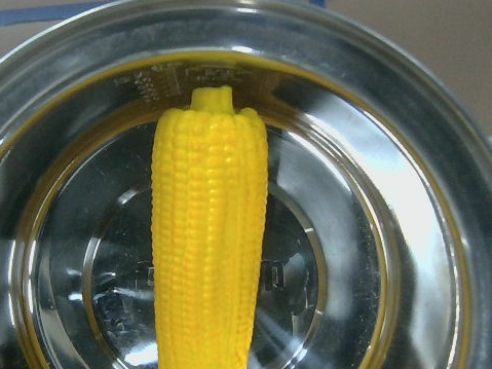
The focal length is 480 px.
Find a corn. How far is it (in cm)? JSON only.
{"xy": [209, 168], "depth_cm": 20.8}
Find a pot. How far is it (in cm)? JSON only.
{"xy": [16, 284], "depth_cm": 26.4}
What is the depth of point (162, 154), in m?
0.215
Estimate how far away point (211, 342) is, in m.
0.230
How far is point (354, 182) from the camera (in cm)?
24.1
